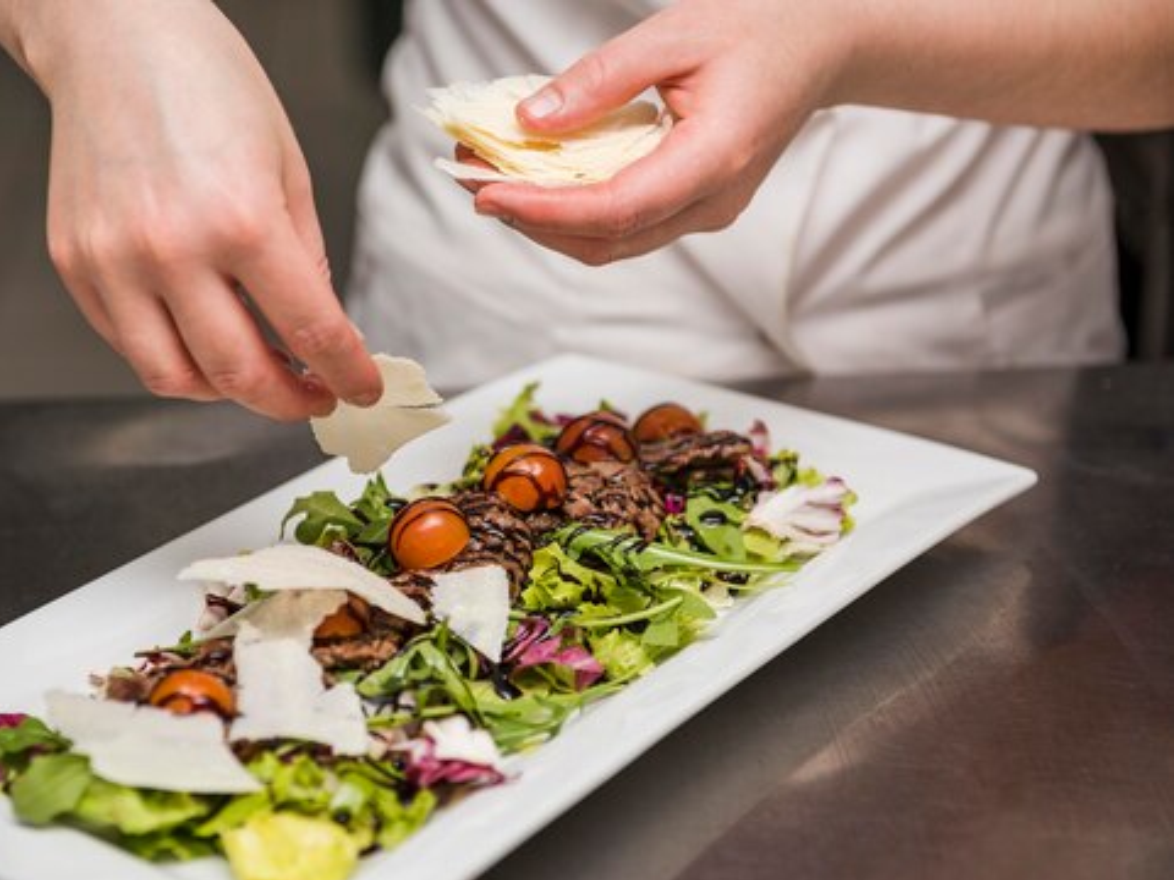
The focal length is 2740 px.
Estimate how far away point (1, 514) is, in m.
1.036
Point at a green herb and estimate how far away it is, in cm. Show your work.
Pixel: (654, 553)
Endpoints: (553, 539), (801, 565)
Size in the image = sqrt((801 - 553)^2 + (565 - 539)^2) = 249 px
True size ≈ 8.3 cm
Distance = focal length * true size / size in the image = 2740 * 8.3 / 249 = 91.3 cm
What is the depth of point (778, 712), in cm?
87.6
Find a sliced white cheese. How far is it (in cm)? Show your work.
Pixel: (304, 575)
Endpoints: (179, 573), (424, 612)
Size in the image = sqrt((424 - 179)^2 + (612 - 573)^2) = 248 px
True size ≈ 7.7 cm
Distance = focal length * true size / size in the image = 2740 * 7.7 / 248 = 85.1 cm
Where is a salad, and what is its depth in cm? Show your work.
Pixel: (417, 644)
Endpoints: (20, 820), (798, 460)
Size in the image = sqrt((798 - 20)^2 + (820 - 460)^2) = 857 px
True size ≈ 26.7 cm
Distance = focal length * true size / size in the image = 2740 * 26.7 / 857 = 85.4 cm
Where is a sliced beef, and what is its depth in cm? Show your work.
Pixel: (169, 666)
Endpoints: (103, 688), (231, 653)
Size in the image = sqrt((231 - 103)^2 + (688 - 653)^2) = 133 px
True size ≈ 4.1 cm
Distance = focal length * true size / size in the image = 2740 * 4.1 / 133 = 84.5 cm
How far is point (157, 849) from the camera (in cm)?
77.0
